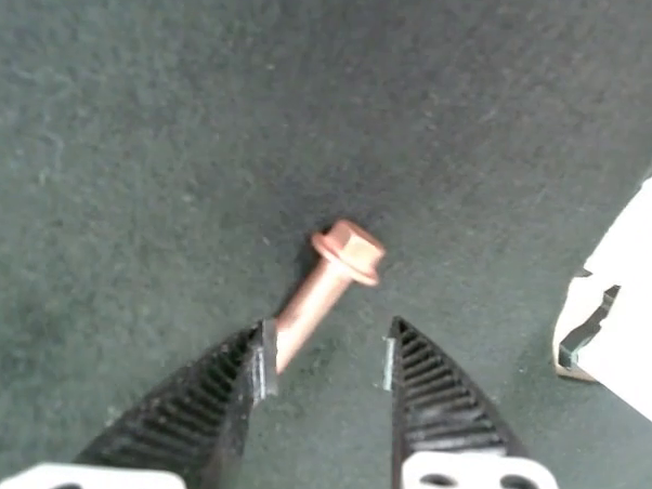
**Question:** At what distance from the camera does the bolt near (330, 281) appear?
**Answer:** 13.4 cm

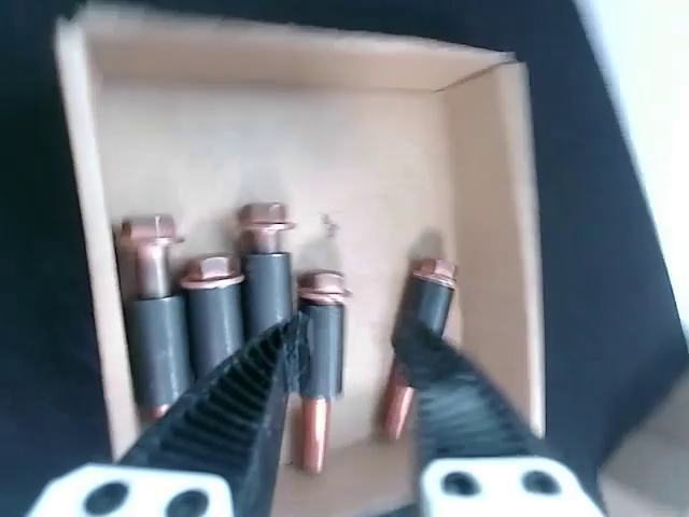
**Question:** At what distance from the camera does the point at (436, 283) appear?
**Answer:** 23.4 cm

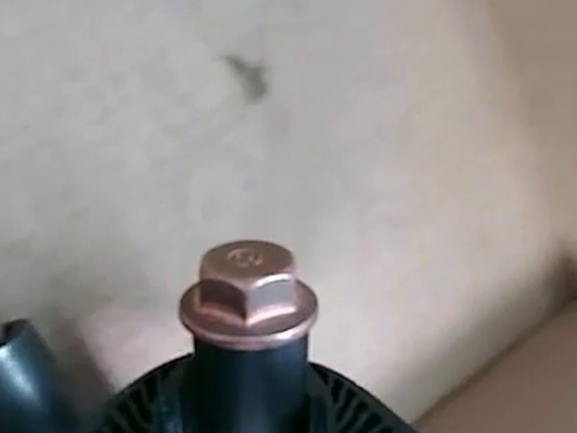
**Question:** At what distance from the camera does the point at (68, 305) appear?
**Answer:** 14.5 cm

